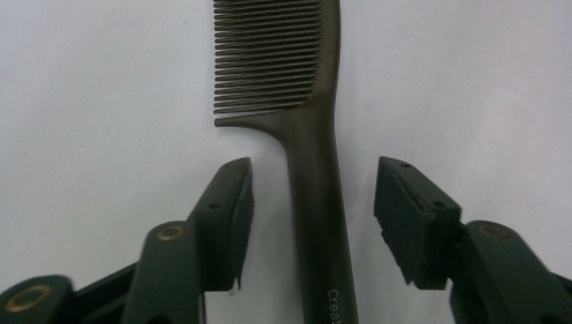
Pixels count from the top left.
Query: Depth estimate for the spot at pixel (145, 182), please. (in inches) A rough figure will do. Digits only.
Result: 4
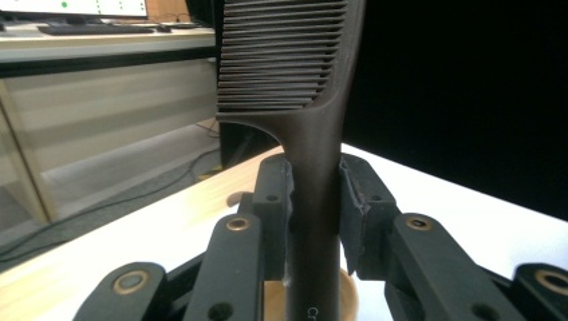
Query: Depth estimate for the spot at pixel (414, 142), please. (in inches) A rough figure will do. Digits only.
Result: 22
